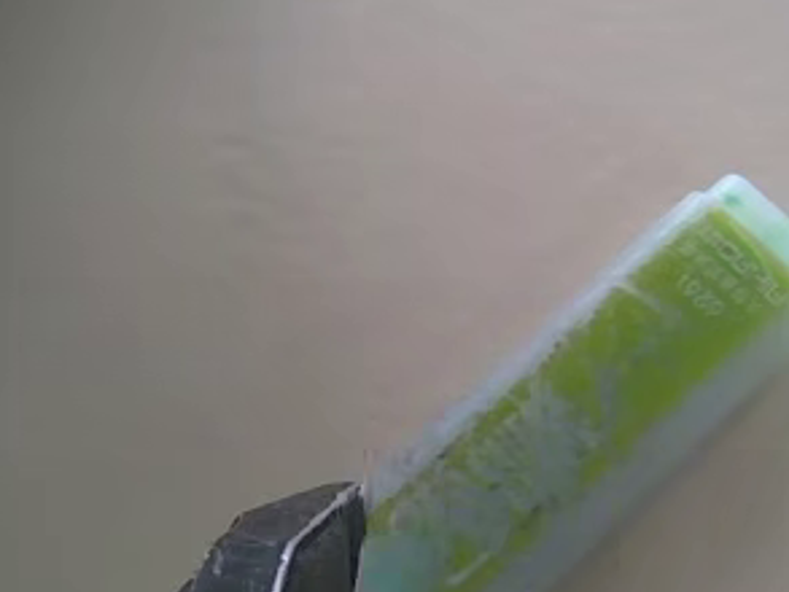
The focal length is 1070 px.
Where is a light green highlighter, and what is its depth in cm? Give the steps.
Pixel: (545, 458)
Edges: (479, 391), (611, 526)
Apparent size = √((611 - 479)² + (526 - 391)²) = 189 px
Real size ≈ 2.6 cm
Distance = focal length · real size / apparent size = 1070 · 2.6 / 189 = 14.7 cm
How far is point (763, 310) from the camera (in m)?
0.16
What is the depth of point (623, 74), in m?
0.17
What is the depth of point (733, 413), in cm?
15.5
